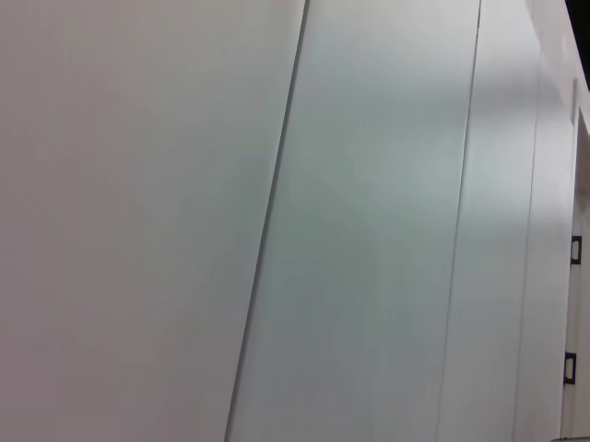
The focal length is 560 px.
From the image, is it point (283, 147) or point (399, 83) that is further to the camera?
point (399, 83)

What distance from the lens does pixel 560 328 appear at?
1321 millimetres

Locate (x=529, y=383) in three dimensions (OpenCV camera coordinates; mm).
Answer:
(461, 307, 1086)

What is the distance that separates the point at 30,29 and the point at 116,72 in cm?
4.8

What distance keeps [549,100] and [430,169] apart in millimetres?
626

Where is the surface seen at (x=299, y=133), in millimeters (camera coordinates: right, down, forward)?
(8, -71, 439)

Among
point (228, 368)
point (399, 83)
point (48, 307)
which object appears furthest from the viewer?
point (399, 83)

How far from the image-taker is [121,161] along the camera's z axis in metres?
0.309

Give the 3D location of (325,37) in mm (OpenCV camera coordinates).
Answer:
(30, -153, 463)

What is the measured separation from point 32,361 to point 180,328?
0.305 feet

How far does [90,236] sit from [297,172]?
7.37 inches

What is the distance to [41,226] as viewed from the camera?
274 millimetres

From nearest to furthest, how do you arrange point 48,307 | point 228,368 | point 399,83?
point 48,307, point 228,368, point 399,83

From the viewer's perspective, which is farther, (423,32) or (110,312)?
(423,32)

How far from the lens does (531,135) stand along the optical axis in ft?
3.363

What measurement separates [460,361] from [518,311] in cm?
30.5

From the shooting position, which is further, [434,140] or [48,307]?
[434,140]

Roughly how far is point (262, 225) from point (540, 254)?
881 mm

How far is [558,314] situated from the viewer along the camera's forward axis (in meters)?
1.285

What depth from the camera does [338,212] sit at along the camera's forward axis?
1.612ft

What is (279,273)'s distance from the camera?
42.5cm

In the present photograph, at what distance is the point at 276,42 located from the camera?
1.357 feet

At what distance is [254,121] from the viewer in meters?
0.398
